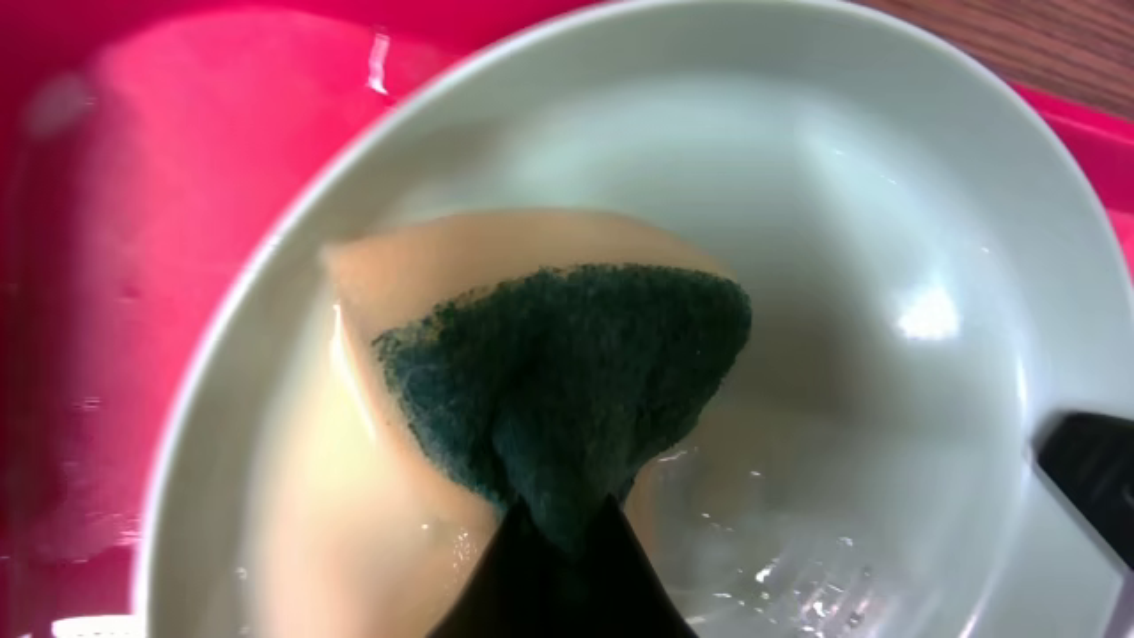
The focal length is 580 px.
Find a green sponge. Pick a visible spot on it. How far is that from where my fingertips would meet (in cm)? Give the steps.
Where the fingertips would meet: at (562, 523), depth: about 9.5 cm
Green sponge: at (557, 371), depth: about 8.8 cm
Forward = object depth - fingertip depth = 8.8 - 9.5 = -0.7 cm
Right of the fingertips: about -0.1 cm
Down from the fingertips: about -2.6 cm
Straight-line distance = sqrt(forward^2 + right^2 + down^2) = sqrt((-0.7)^2 + (-0.1)^2 + (-2.6)^2) = 2.7 cm
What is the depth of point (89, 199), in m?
0.08
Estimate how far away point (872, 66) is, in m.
0.10
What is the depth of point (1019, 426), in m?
0.13
